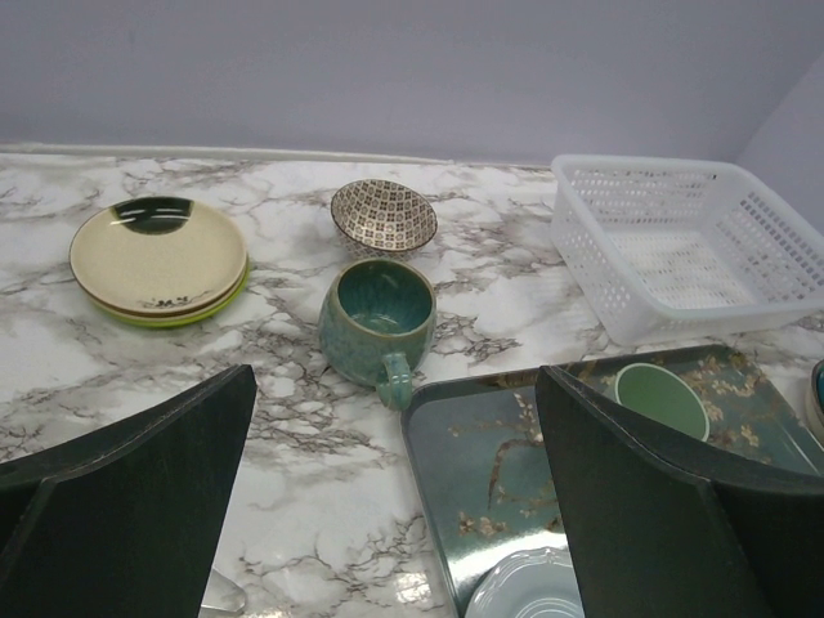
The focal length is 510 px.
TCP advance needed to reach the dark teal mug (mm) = 247
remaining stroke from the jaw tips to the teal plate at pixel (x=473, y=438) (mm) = 127
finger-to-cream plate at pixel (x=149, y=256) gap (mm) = 428
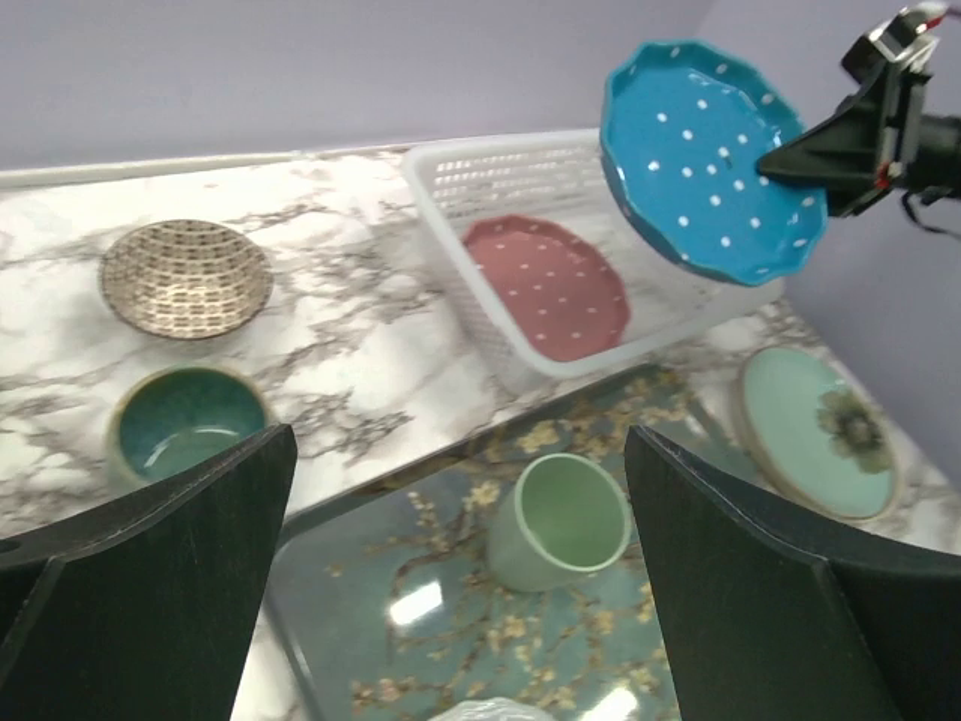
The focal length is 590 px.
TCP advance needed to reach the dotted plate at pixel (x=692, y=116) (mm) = 353
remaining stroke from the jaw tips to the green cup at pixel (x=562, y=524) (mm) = 107
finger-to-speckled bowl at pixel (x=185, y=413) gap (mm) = 321
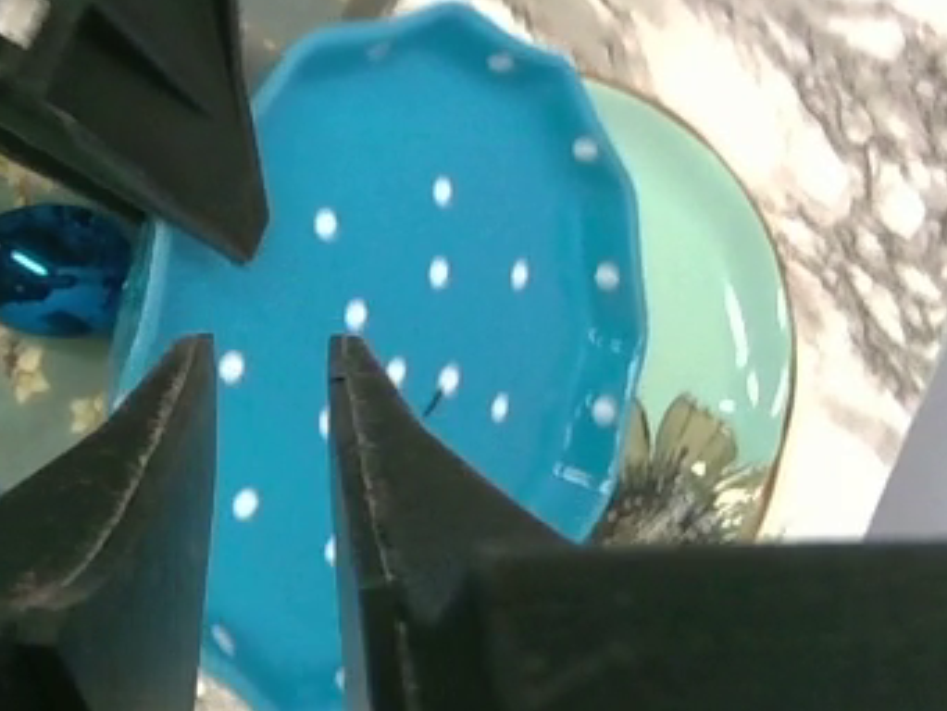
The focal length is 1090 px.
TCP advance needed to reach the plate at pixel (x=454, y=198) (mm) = 123
